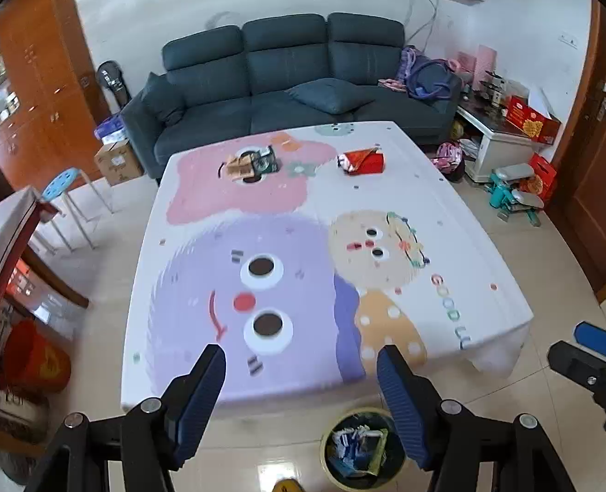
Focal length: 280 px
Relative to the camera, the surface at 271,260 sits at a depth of 44 cm.
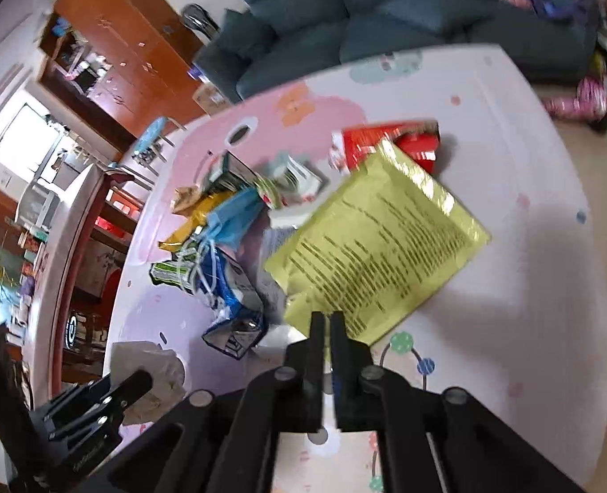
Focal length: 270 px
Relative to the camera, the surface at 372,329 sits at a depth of 18 cm.
